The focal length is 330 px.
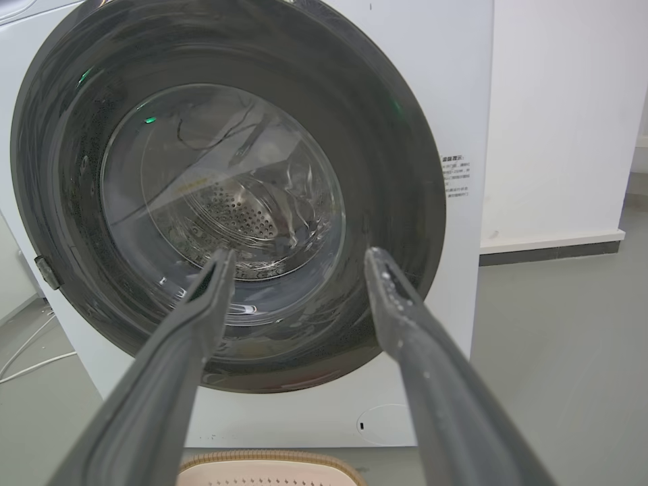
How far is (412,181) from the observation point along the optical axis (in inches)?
12.57

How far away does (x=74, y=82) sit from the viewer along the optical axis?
313 millimetres

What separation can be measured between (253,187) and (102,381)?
0.442 metres

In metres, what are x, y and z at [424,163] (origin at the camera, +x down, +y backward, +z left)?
(-0.072, -0.307, -0.089)

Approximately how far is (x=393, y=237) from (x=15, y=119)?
0.422 m

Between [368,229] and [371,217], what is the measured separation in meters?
0.015

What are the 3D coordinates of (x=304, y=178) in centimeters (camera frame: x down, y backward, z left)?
(-7.9, -40.4, 2.4)

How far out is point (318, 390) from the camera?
537 millimetres

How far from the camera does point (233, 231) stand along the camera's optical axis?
45.7cm

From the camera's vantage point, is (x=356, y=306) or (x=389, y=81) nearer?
(x=389, y=81)

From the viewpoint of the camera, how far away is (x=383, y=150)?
12.39 inches

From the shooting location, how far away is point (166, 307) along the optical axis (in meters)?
0.452

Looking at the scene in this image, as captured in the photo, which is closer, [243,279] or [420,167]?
[420,167]

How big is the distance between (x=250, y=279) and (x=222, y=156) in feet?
0.600

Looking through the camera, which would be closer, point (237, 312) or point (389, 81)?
point (389, 81)

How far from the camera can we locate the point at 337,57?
0.938ft

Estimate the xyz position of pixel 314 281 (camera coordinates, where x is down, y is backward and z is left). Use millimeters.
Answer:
(50, -440, 14)

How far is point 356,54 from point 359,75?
16 mm

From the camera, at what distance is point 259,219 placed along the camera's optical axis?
447mm

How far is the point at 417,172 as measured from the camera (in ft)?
1.027

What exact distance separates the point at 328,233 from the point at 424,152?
0.520 feet
